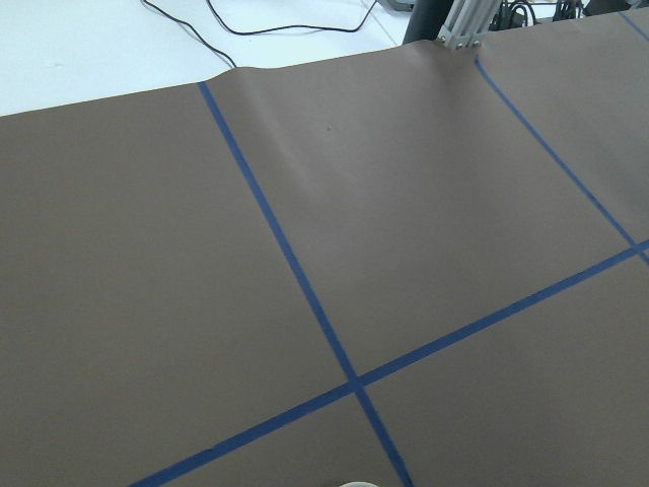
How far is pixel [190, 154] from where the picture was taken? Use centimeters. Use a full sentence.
The depth of pixel [190, 154] is 51.5 centimeters.
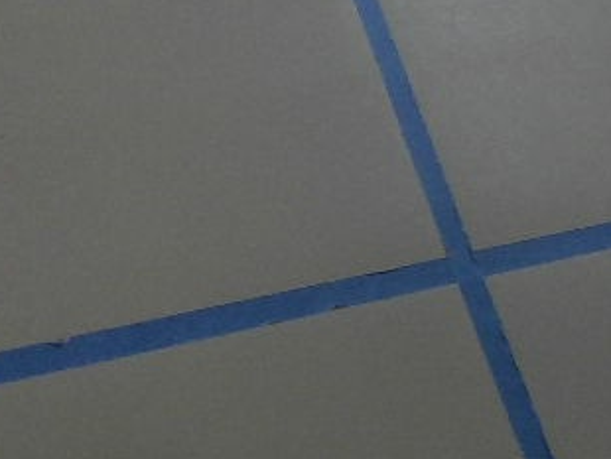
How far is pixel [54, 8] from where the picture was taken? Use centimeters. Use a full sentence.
The depth of pixel [54, 8] is 34.2 centimeters.
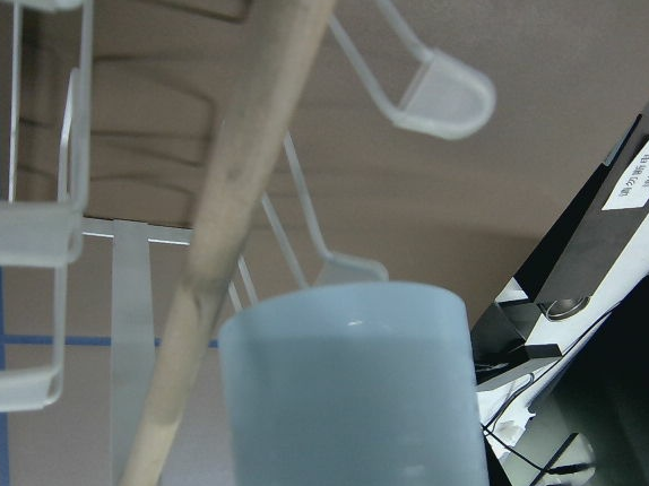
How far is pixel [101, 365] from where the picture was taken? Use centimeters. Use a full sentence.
The depth of pixel [101, 365] is 40.6 centimeters.
